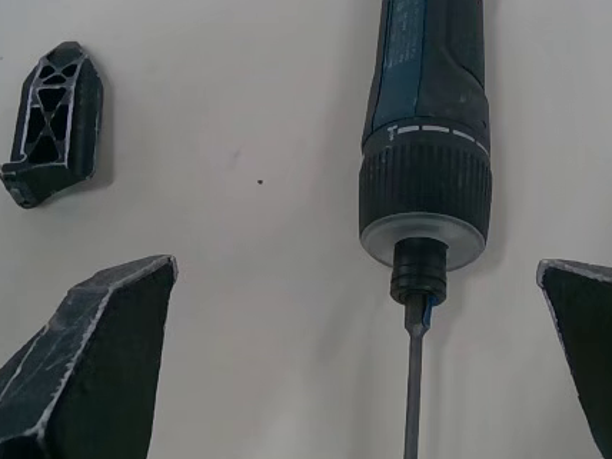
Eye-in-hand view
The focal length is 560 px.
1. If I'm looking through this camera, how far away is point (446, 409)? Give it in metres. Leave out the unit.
0.135
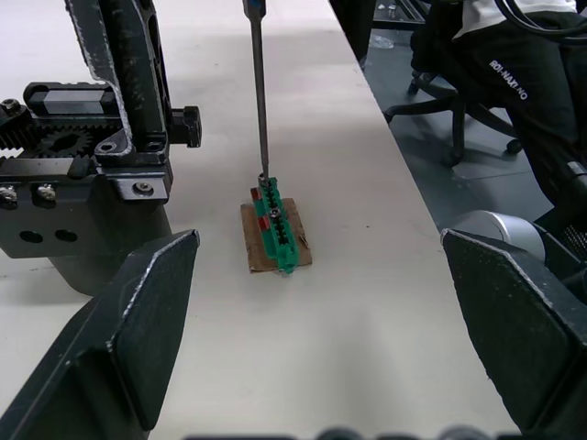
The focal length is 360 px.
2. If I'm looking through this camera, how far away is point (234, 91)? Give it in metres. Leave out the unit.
0.252
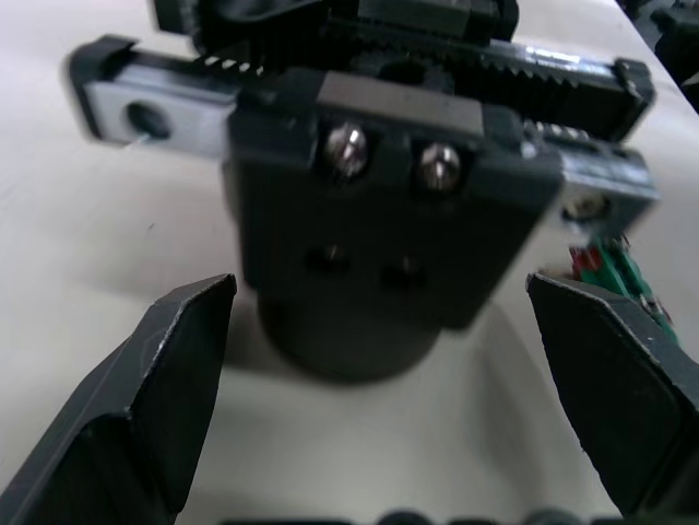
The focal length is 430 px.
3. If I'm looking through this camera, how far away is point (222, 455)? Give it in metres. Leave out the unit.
0.079
